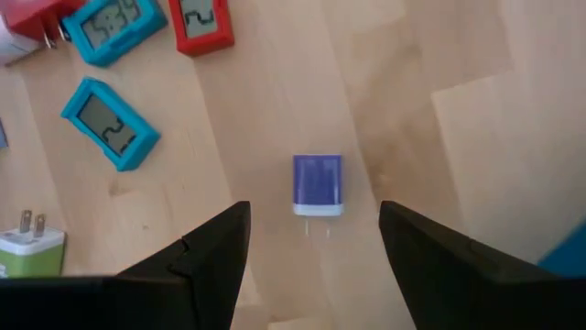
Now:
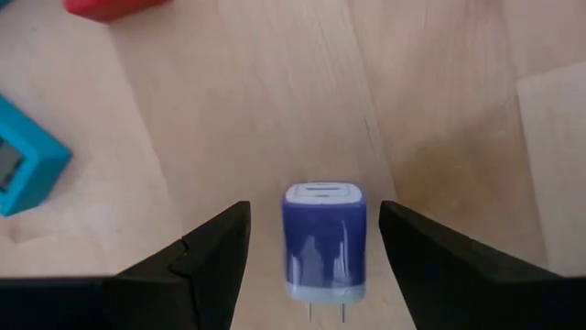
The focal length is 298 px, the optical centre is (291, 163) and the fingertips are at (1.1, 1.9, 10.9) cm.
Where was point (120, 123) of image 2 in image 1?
[194, 117]
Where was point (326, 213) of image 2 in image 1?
[318, 157]
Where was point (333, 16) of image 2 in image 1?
[326, 55]
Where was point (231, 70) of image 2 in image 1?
[266, 86]
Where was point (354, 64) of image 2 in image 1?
[338, 82]
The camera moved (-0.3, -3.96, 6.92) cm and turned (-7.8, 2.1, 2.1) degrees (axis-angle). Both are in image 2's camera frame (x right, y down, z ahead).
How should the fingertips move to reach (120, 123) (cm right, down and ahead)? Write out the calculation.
Match in image 1: (194, 117)
Lens distortion: small
Corrected for the turn = (194, 117) rotated by (7.8, -2.1, -2.1) degrees = (176, 77)
Shift in x = 176 - 120 = 56 px
Pixels from centre = 176 - 291 = -115 px
Depth = (focal length * move right - pixels from centre * move ahead) / shift = (298 * (-0.3) - (-115) * 6.92) / 56 = (-89.4 - (-795.8)) / 56 = 706.4 / 56 = 12.6 cm
Right of the camera = (x - centre x) * depth / focal length = (120 - 291) * 12.6 / 298 = -7.2 cm
Down from the camera = (y - centre y) * depth / focal length = (123 - 163) * 12.6 / 298 = -1.7 cm
Offset = (right, down, depth) - fingertips = (-7.2, -1.7, 12.6) - (1.1, 1.9, 10.9) = (-8.3, -3.6, 1.7) cm
Between the fingers? no
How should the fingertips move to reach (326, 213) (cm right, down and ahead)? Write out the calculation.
Match in image 1: (318, 157)
Lens distortion: small
Corrected for the turn = (318, 157) rotated by (7.8, -2.1, -2.1) degrees = (306, 115)
Shift in y = 115 - 213 = -98 px
Pixels from centre = 115 - 163 = -48 px
Depth = (focal length * move down - pixels from centre * move ahead) / shift = (298 * (-3.96) - (-48) * 6.92) / (-98) = (-1180.08 - (-332.16)) / (-98) = -847.92 / (-98) = 8.7 cm
Right of the camera = (x - centre x) * depth / focal length = (326 - 291) * 8.7 / 298 = 1.0 cm
Down from the camera = (y - centre y) * depth / focal length = (213 - 163) * 8.7 / 298 = 1.5 cm
Offset = (right, down, depth) - fingertips = (1.0, 1.5, 8.7) - (1.1, 1.9, 10.9) = (-0.1, -0.4, -2.2) cm
Between the fingers? maybe
